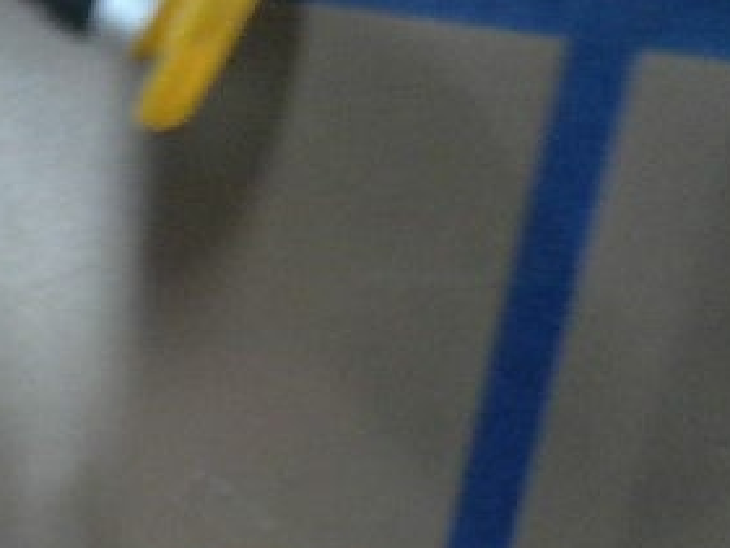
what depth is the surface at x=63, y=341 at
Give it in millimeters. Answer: 162 mm.
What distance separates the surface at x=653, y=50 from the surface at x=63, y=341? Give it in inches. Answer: 3.5 in.
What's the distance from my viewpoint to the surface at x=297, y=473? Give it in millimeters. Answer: 172 mm.
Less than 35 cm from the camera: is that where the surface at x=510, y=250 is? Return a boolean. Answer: True
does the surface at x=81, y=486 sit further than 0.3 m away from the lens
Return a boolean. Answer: False
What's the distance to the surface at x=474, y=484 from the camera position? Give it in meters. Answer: 0.178 m.
